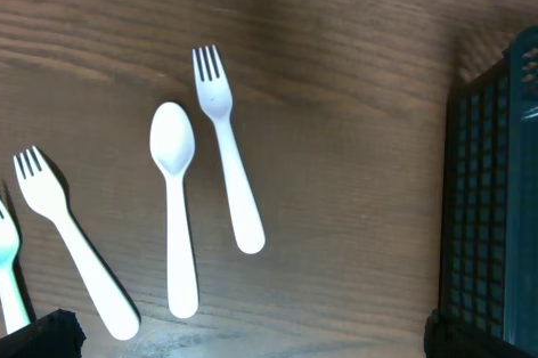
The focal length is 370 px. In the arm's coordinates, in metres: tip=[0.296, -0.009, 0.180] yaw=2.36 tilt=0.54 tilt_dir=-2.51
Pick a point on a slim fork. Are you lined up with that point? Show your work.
Slim fork: at (212, 82)
Where the gripper would land: (223, 262)
Offset right in the image: about -0.011 m
Offset up in the image: about 0.138 m
Image right, in the arm's axes = (cos(yaw), sin(yaw)) = (cos(2.36), sin(2.36)) = (-0.710, 0.704)
Image up, in the arm's axes = (-sin(yaw), cos(yaw)) = (-0.704, -0.710)
Move = offset right * image right + offset up * image up = -0.011 * (-0.710, 0.704) + 0.138 * (-0.704, -0.710) = (-0.089, -0.106) m
New position = tip + move = (0.296, -0.009) + (-0.089, -0.106) = (0.207, -0.115) m
Distance to move = sqrt((-0.089)^2 + (-0.106)^2) = 0.138 m
Lined up (within 0.02 m)? 0.138 >= 0.02, so no
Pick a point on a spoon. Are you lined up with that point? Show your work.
Spoon: at (171, 130)
Where the gripper would land: (223, 262)
Offset right in the image: about -0.041 m
Offset up in the image: about 0.098 m
Image right, in the arm's axes = (cos(yaw), sin(yaw)) = (cos(2.36), sin(2.36)) = (-0.710, 0.704)
Image up, in the arm's axes = (-sin(yaw), cos(yaw)) = (-0.704, -0.710)
Move = offset right * image right + offset up * image up = -0.041 * (-0.710, 0.704) + 0.098 * (-0.704, -0.710) = (-0.040, -0.098) m
New position = tip + move = (0.296, -0.009) + (-0.040, -0.098) = (0.256, -0.107) m
Distance to move = sqrt((-0.040)^2 + (-0.098)^2) = 0.106 m
Lined up (within 0.02 m)? 0.106 >= 0.02, so no
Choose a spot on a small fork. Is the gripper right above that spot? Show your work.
Small fork: at (42, 189)
Where the gripper would land: (223, 262)
Offset right in the image: about -0.133 m
Offset up in the image: about 0.052 m
Image right, in the arm's axes = (cos(yaw), sin(yaw)) = (cos(2.36), sin(2.36)) = (-0.710, 0.704)
Image up, in the arm's axes = (-sin(yaw), cos(yaw)) = (-0.704, -0.710)
Move = offset right * image right + offset up * image up = -0.133 * (-0.710, 0.704) + 0.052 * (-0.704, -0.710) = (0.058, -0.131) m
New position = tip + move = (0.296, -0.009) + (0.058, -0.131) = (0.354, -0.140) m
Distance to move = sqrt(0.058^2 + (-0.131)^2) = 0.143 m
Lined up (within 0.02 m)? 0.143 >= 0.02, so no
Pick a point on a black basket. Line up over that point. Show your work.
Black basket: at (534, 144)
Where the gripper would land: (223, 262)
Offset right in the image: about 0.256 m
Offset up in the image: about 0.099 m
Image right, in the arm's axes = (cos(yaw), sin(yaw)) = (cos(2.36), sin(2.36)) = (-0.710, 0.704)
Image up, in the arm's axes = (-sin(yaw), cos(yaw)) = (-0.704, -0.710)
Move = offset right * image right + offset up * image up = 0.256 * (-0.710, 0.704) + 0.099 * (-0.704, -0.710) = (-0.251, 0.110) m
New position = tip + move = (0.296, -0.009) + (-0.251, 0.110) = (0.045, 0.101) m
Distance to move = sqrt((-0.251)^2 + 0.110^2) = 0.274 m
Lined up before moving (within 0.02 m)? 0.274 >= 0.02, so no
